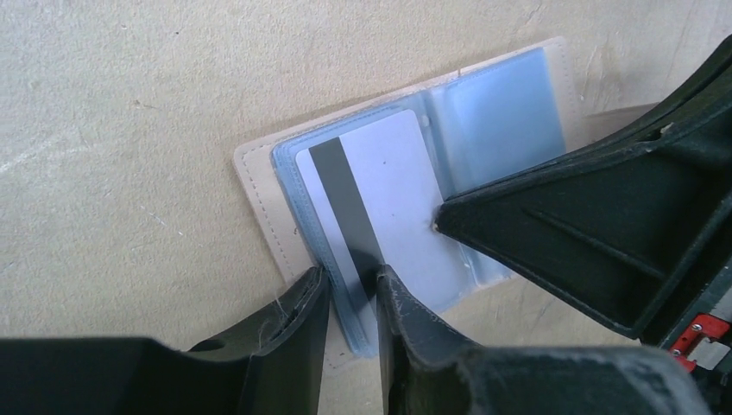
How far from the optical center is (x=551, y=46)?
0.189 metres

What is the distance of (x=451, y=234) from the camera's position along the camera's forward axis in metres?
0.157

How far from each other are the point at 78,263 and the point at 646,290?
0.614ft

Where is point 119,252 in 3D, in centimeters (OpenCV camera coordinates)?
(-8.5, 1.4, 12.4)

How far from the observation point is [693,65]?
240mm

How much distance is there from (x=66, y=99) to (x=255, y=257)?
78 millimetres

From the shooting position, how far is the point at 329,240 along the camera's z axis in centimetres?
14.8

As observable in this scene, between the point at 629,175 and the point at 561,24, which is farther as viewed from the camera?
the point at 561,24

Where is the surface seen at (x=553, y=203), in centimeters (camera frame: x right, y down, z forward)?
(6.6, -0.3, 13.5)

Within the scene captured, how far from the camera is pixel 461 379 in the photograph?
3.1 centimetres

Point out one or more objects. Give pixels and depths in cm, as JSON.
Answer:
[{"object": "card holder", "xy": [259, 194], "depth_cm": 14.0}]

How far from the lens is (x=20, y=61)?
108 mm

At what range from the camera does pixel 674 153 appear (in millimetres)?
111

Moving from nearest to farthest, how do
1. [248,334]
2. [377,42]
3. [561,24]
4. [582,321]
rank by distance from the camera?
[248,334]
[377,42]
[561,24]
[582,321]

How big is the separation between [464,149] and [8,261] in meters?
0.170

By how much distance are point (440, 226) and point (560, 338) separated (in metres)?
0.128

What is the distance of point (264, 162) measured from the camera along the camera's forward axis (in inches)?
5.47

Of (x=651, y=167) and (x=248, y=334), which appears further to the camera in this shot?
(x=651, y=167)
